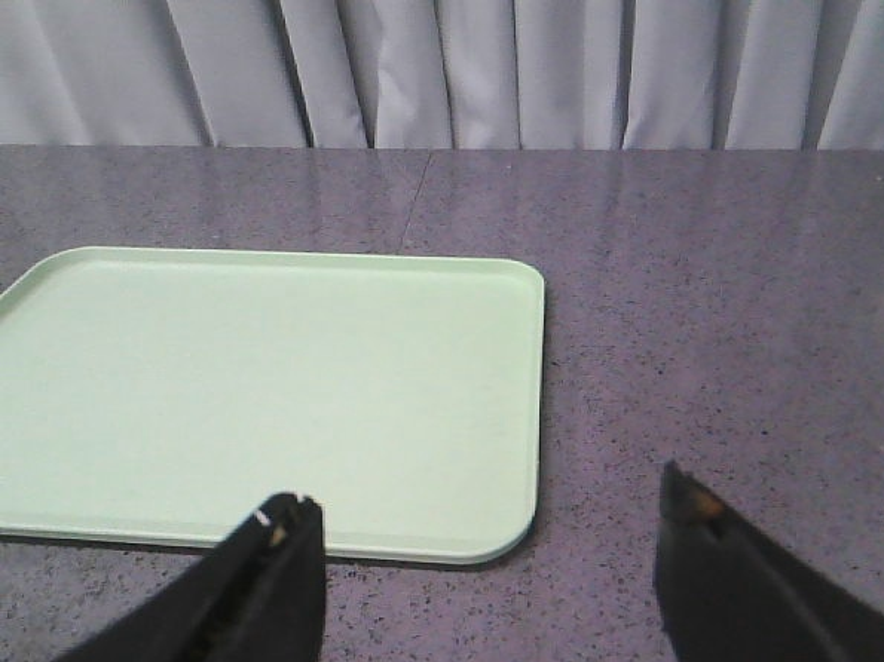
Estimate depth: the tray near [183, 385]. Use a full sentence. From where the picture was taken, the tray near [183, 385] is about 44.0 centimeters away.
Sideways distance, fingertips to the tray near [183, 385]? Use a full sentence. The side-to-side move that centers the gripper on the tray near [183, 385] is 17.7 centimeters to the left.
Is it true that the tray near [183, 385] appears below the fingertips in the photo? No.
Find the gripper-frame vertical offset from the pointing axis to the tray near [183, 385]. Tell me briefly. Move 10.9 centimeters down.
